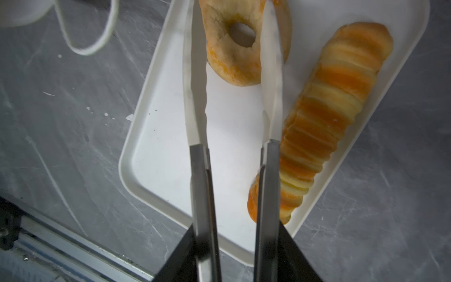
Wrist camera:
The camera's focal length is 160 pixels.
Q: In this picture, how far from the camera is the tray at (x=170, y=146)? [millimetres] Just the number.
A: 193
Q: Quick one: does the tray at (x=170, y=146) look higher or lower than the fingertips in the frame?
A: higher
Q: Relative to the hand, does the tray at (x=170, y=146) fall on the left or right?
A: left
